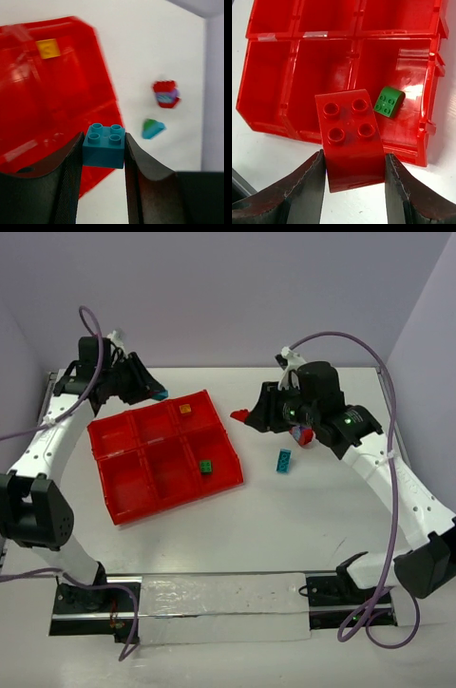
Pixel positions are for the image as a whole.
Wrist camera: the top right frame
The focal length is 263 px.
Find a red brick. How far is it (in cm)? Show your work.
Pixel: (349, 137)
Edges: (344, 91), (359, 187)
Apparent span = sqrt((359 - 344)**2 + (187 - 91)**2) = 97 px
Real span ~ 5.7 cm
Depth = focal length * real span / apparent span = 263 * 5.7 / 97 = 15.5 cm
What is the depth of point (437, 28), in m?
0.34
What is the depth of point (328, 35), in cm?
40.1
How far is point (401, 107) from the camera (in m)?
0.42
